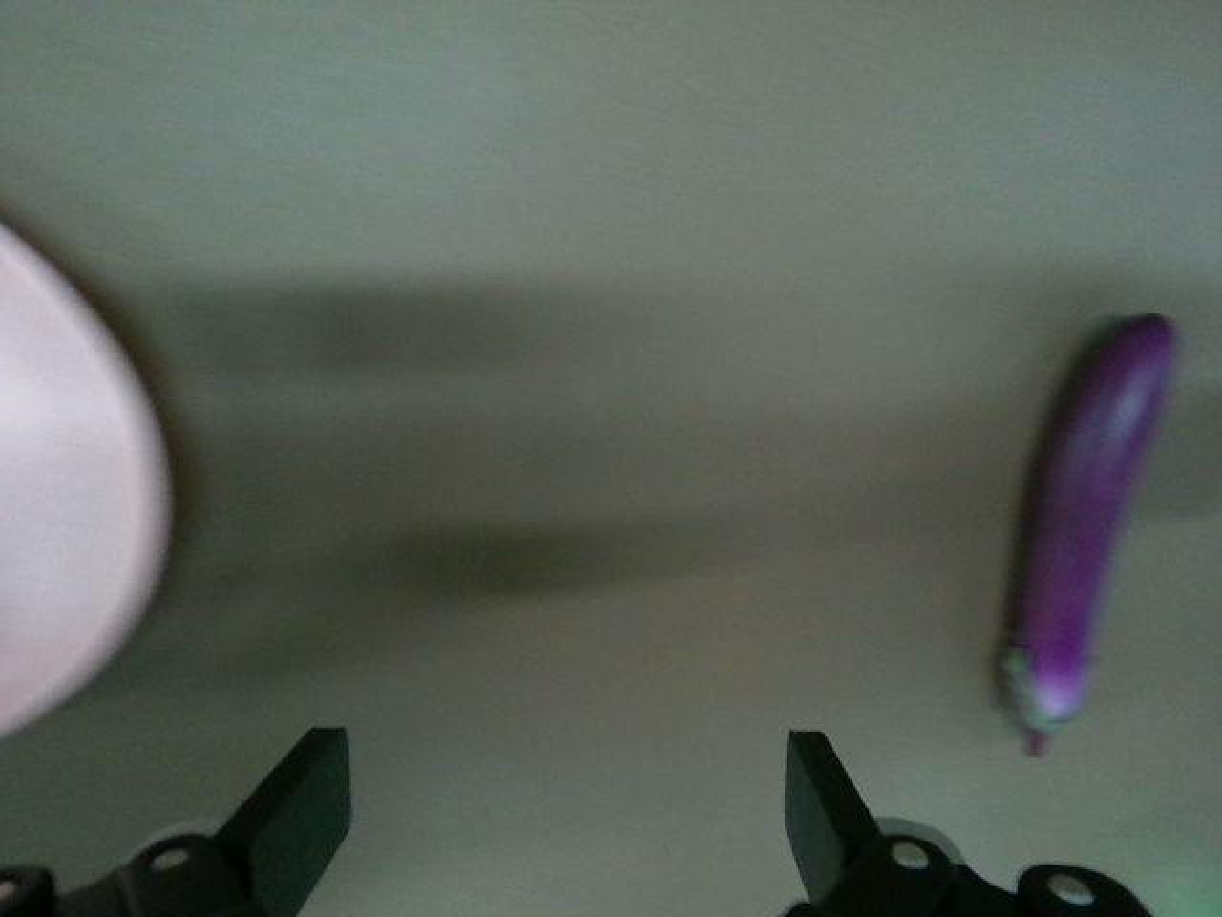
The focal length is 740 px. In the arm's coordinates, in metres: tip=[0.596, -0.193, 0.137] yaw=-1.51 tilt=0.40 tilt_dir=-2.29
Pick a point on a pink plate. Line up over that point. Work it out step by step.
Pink plate: at (67, 497)
Where the gripper would land: (484, 501)
Error right in the picture ≈ -0.136 m
Error up in the picture ≈ 0.024 m
Picture right, in the arm's axes = (cos(yaw), sin(yaw)) = (cos(-1.51), sin(-1.51)) = (0.061, -0.998)
Picture up, in the arm's axes = (-sin(yaw), cos(yaw)) = (0.998, 0.061)
Move = error right * picture right + error up * picture up = -0.136 * (0.061, -0.998) + 0.024 * (0.998, 0.061) = (0.016, 0.137) m
New position = tip + move = (0.596, -0.193) + (0.016, 0.137) = (0.612, -0.056) m
Length of the move = sqrt(0.016^2 + 0.137^2) = 0.138 m
Lined up to begin with (within 0.02 m)? 0.138 >= 0.02, so no
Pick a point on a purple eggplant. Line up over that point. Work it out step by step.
Purple eggplant: at (1085, 516)
Where the gripper would land: (484, 501)
Error right in the picture ≈ 0.283 m
Error up in the picture ≈ -0.038 m
Picture right, in the arm's axes = (cos(yaw), sin(yaw)) = (cos(-1.51), sin(-1.51)) = (0.061, -0.998)
Picture up, in the arm's axes = (-sin(yaw), cos(yaw)) = (0.998, 0.061)
Move = error right * picture right + error up * picture up = 0.283 * (0.061, -0.998) + (-0.038) * (0.998, 0.061) = (-0.021, -0.285) m
New position = tip + move = (0.596, -0.193) + (-0.021, -0.285) = (0.575, -0.478) m
Length of the move = sqrt((-0.021)^2 + (-0.285)^2) = 0.286 m
Lined up to begin with (within 0.02 m)? 0.286 >= 0.02, so no
